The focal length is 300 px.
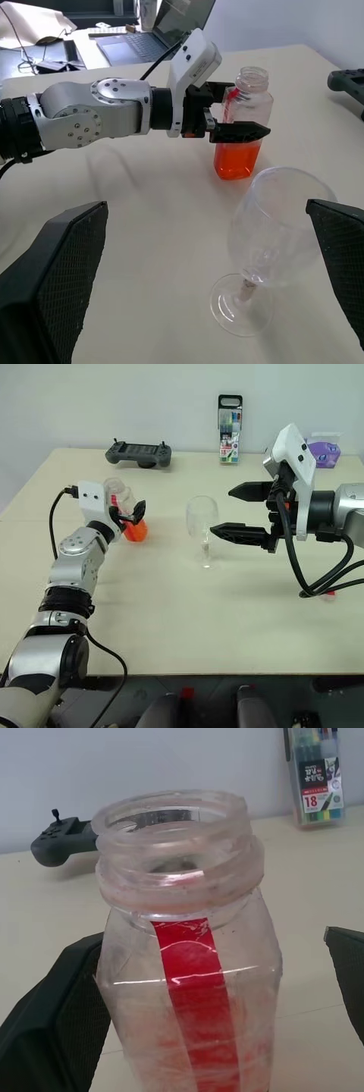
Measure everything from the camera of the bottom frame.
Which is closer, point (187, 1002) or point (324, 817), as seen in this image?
point (187, 1002)

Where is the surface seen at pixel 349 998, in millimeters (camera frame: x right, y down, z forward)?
(49, 26, 83)

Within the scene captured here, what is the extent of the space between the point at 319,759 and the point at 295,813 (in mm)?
80

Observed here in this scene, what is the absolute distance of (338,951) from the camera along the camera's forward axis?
0.294ft

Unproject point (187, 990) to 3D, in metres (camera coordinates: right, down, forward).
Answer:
(0.001, 0.018, 0.067)

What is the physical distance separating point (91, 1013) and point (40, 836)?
35.8 centimetres

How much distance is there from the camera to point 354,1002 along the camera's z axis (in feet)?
0.264

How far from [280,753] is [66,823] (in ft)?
1.111

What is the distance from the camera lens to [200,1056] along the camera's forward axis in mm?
80

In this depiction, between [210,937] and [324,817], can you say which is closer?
[210,937]

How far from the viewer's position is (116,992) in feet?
0.236

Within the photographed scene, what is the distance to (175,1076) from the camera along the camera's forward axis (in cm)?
8.5

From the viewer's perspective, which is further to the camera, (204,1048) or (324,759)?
(324,759)

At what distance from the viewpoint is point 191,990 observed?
0.068m

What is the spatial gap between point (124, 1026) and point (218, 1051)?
26mm

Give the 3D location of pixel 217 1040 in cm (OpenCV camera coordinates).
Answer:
(0.9, 3.4, 7.8)

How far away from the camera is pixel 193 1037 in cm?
7.6

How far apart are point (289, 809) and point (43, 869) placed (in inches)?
15.98

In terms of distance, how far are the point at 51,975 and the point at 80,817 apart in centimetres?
45.9

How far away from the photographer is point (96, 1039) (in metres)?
0.074

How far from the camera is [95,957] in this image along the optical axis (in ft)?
0.252
